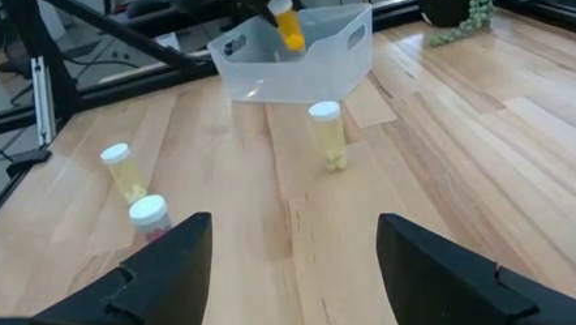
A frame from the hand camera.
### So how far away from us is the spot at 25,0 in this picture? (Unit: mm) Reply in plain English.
Depth: 615 millimetres.

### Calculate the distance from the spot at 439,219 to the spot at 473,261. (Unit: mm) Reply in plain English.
Somewhere around 242 millimetres.

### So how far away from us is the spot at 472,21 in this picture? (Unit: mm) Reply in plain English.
About 597 millimetres from the camera.

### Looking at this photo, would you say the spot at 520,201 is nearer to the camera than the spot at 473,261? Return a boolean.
False

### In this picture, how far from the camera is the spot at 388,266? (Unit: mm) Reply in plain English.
101 millimetres, roughly.

